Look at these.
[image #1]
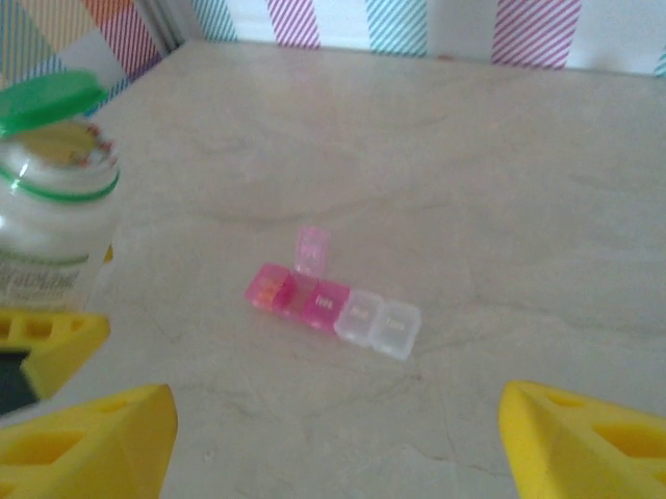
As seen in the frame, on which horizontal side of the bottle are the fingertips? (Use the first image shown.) Right.
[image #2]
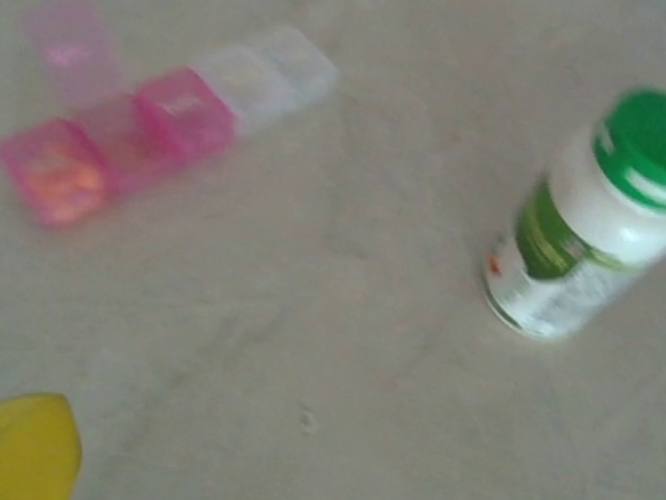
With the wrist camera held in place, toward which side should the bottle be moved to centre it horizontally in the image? Left.
